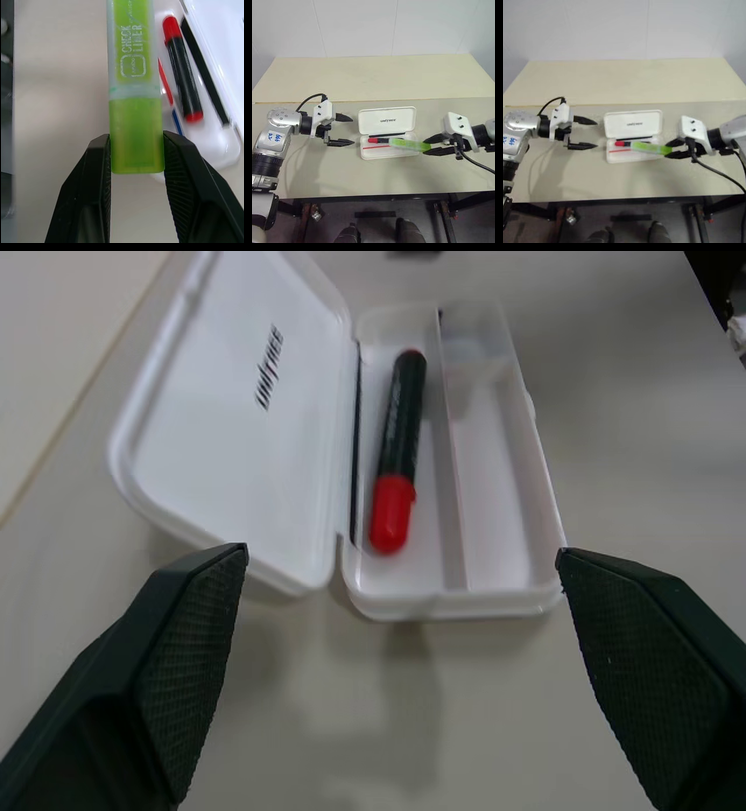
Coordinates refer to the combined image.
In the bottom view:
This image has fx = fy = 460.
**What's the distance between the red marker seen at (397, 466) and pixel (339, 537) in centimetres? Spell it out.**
four centimetres

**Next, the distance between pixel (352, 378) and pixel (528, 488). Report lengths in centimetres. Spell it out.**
eleven centimetres

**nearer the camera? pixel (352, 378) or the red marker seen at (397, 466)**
the red marker seen at (397, 466)

